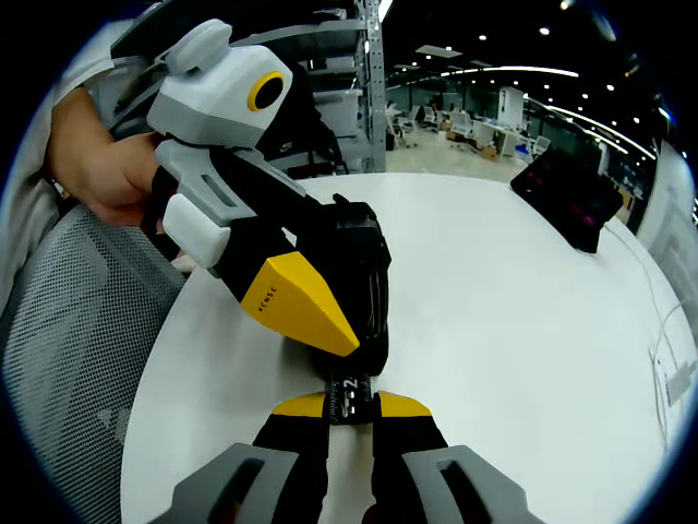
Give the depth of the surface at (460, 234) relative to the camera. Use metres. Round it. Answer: about 0.25 metres
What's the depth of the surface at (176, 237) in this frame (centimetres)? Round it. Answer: about 7 centimetres
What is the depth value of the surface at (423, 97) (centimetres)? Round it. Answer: about 387 centimetres
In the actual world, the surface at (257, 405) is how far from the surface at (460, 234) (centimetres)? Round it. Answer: about 26 centimetres
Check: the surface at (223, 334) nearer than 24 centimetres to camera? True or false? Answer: true
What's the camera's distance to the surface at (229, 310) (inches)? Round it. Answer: about 7 inches
